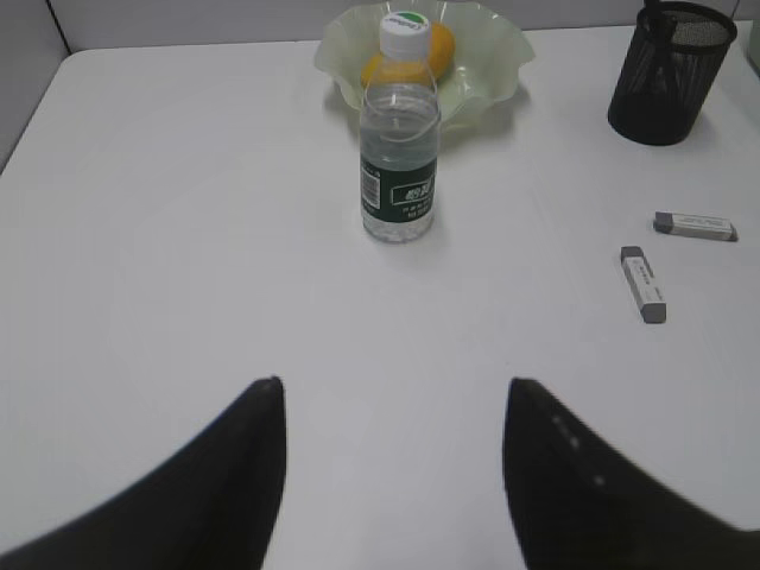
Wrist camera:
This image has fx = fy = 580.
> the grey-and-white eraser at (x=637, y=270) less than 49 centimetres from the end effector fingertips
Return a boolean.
True
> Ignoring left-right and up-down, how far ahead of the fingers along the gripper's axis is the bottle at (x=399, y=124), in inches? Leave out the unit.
12.1
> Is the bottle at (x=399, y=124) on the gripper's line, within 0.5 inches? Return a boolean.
False
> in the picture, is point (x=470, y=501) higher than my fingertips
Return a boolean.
False
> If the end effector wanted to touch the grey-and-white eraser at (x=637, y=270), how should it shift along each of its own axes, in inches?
right 7.4, down 3.5, forward 12.4
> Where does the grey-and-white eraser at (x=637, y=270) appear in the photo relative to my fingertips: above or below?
Above
